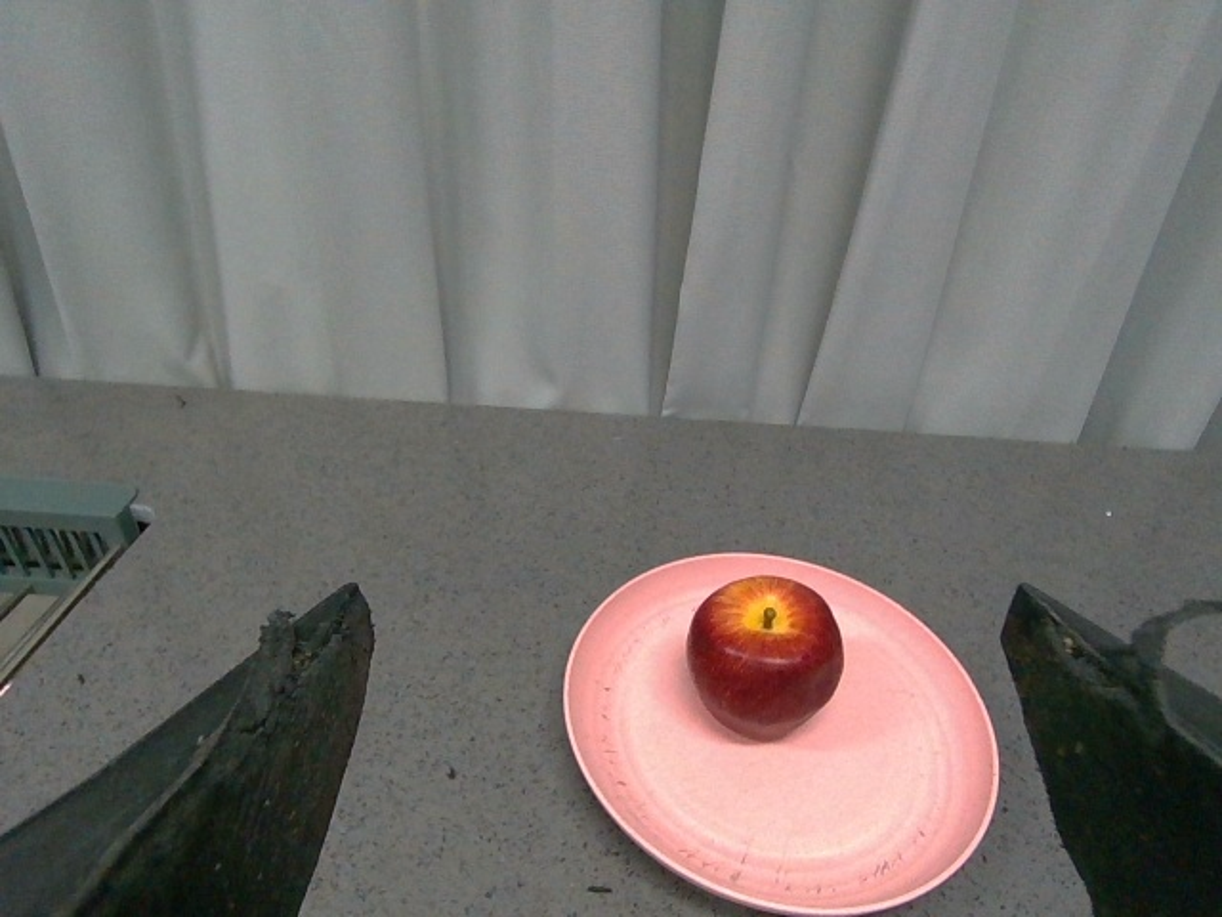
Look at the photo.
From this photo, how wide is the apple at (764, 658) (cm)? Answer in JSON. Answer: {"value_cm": 7.9}
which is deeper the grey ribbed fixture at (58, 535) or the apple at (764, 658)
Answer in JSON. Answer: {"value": "grey ribbed fixture"}
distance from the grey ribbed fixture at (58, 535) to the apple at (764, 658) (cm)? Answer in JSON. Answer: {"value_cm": 51.8}
